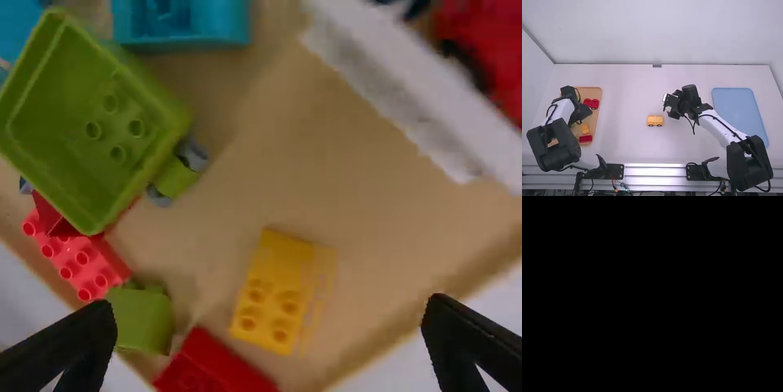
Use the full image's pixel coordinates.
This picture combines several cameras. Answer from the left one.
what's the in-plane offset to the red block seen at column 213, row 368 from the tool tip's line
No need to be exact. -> 3 centimetres to the left and 9 centimetres down
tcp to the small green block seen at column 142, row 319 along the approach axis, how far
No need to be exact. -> 6 centimetres
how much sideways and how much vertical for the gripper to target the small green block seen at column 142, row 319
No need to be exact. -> 7 centimetres to the left and 6 centimetres down
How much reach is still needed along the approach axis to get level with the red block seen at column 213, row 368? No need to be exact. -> 5 centimetres
